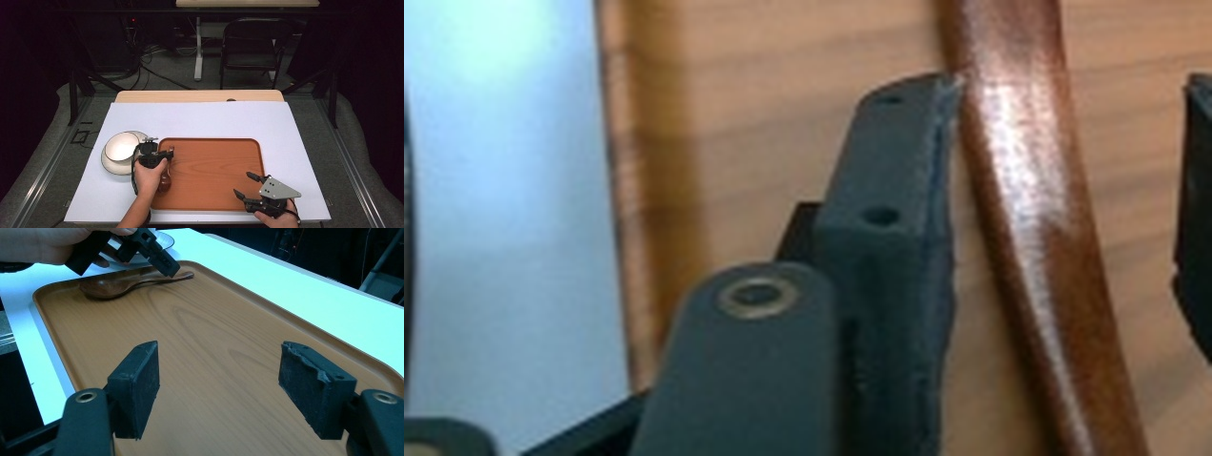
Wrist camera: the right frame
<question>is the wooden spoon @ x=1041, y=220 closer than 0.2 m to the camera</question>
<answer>yes</answer>
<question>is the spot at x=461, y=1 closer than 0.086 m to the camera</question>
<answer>no</answer>
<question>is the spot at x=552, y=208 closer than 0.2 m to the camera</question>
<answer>yes</answer>
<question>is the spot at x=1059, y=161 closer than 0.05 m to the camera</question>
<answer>no</answer>
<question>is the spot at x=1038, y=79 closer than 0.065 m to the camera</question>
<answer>no</answer>
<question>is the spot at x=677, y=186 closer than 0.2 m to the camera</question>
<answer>yes</answer>
